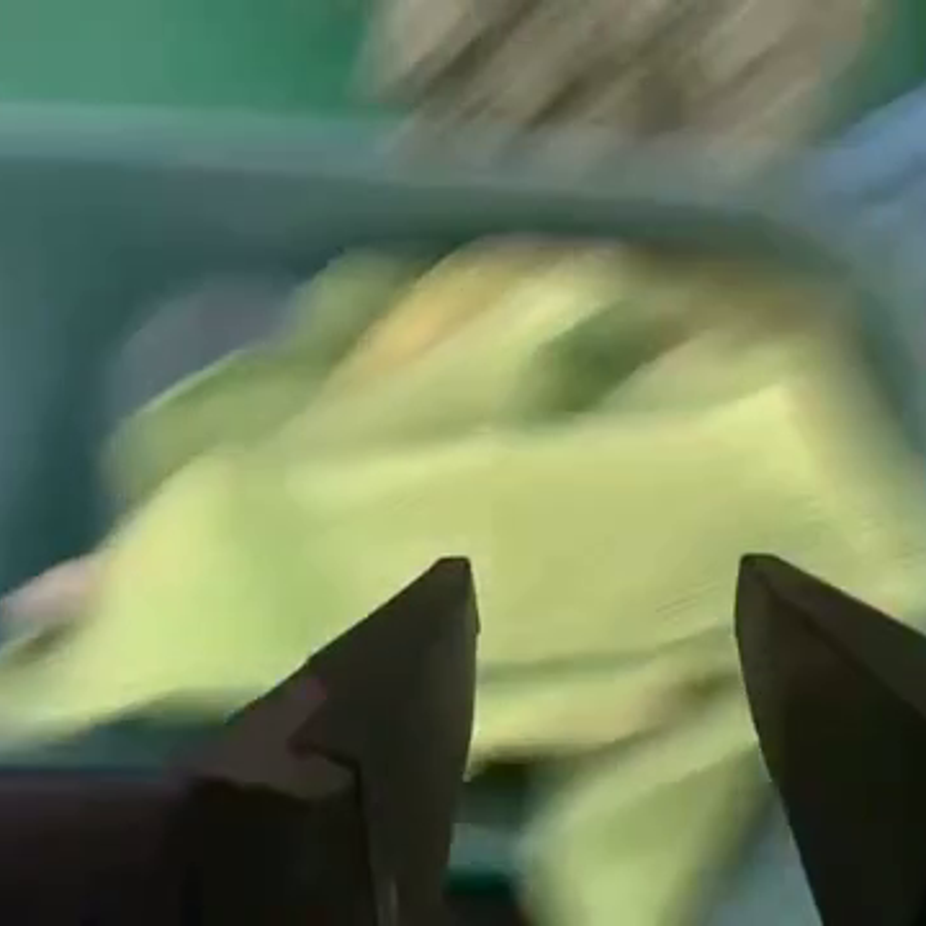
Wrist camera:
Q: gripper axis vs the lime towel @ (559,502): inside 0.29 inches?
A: No
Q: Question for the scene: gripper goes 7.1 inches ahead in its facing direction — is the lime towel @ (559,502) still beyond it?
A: No
